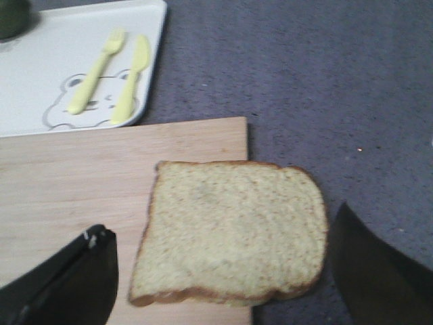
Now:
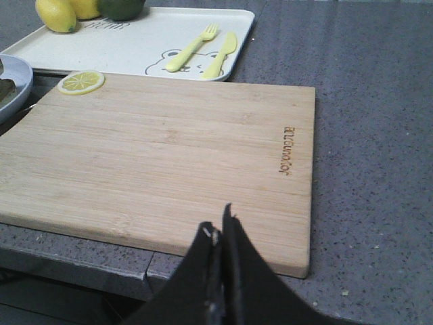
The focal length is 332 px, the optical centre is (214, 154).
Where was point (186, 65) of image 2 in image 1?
[92, 99]
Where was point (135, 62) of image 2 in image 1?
[32, 105]
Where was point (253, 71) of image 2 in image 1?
[172, 92]
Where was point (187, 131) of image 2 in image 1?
[103, 217]
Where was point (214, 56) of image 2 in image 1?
[125, 77]
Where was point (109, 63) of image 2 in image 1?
[2, 112]
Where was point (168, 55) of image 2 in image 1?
[70, 85]
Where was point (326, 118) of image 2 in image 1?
[260, 152]
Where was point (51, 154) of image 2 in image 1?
out of view
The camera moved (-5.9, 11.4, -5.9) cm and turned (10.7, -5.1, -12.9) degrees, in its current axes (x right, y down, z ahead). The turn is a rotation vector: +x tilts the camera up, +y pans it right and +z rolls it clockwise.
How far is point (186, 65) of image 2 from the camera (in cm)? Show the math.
Match in image 1: (92, 99)
Lens distortion: small
Without the rotation = (92, 99) rotated by (-10.7, 5.1, 12.9) degrees = (134, 140)
Parallax in y = 140 − 65 = 75 px
Pixels from centre = 140 − 154 = -14 px
Depth = (focal length × move down − pixels from centre × move ahead) / parallax = (332 × 11.4 − (-14) × (-5.9)) / 75 = (3784.8 − 82.6) / 75 = 3702.2 / 75 = 49.4 cm
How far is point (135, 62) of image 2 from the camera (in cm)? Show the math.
Match in image 1: (32, 105)
Lens distortion: small
Without the rotation = (32, 105) rotated by (-10.7, 5.1, 12.9) degrees = (79, 134)
Parallax in y = 134 − 62 = 72 px
Pixels from centre = 134 − 154 = -20 px
Depth = (focal length × move down − pixels from centre × move ahead) / parallax = (332 × 11.4 − (-20) × (-5.9)) / 72 = (3784.8 − 118) / 72 = 3666.8 / 72 = 50.9 cm
